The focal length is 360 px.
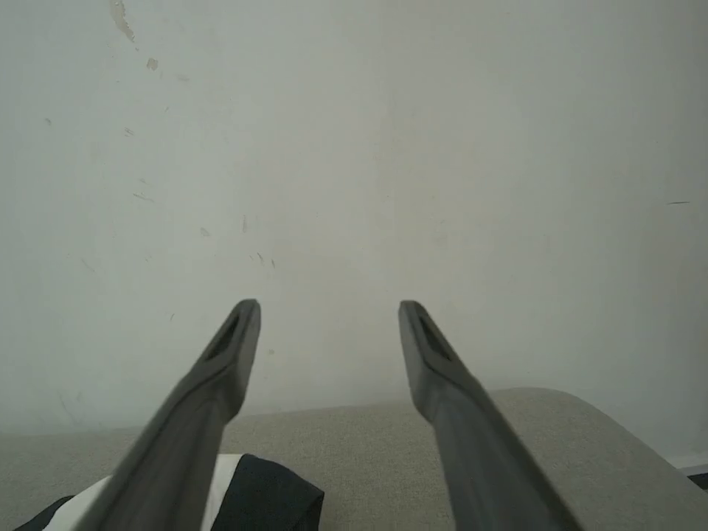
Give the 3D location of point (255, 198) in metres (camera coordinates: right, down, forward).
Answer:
(-0.148, -0.100, 0.535)

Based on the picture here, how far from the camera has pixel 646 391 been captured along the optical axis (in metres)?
0.625

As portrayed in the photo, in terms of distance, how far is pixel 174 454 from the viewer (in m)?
0.063

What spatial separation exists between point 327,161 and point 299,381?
356mm

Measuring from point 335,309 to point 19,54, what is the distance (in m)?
0.595

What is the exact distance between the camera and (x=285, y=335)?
0.583 metres

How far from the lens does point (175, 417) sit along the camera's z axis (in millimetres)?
69

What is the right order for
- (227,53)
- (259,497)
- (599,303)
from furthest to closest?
1. (599,303)
2. (227,53)
3. (259,497)

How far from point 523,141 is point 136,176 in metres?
0.564

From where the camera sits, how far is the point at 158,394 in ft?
1.955

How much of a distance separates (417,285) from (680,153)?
42.1 cm

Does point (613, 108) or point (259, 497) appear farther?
point (613, 108)

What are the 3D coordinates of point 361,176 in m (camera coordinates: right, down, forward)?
(0.008, -0.129, 0.534)

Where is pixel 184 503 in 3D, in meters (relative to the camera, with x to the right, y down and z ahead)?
(-0.029, 0.041, 0.060)

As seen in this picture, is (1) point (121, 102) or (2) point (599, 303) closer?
(1) point (121, 102)

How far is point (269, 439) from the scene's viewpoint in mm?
421

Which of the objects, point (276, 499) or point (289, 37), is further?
point (289, 37)

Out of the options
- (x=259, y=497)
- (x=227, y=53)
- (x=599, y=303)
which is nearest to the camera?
(x=259, y=497)

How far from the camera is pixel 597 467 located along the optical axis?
1.188ft

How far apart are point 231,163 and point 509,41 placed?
0.422 m

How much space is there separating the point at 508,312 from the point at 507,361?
3.29 inches

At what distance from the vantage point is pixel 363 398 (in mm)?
612

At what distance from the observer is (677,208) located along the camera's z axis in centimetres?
55.5
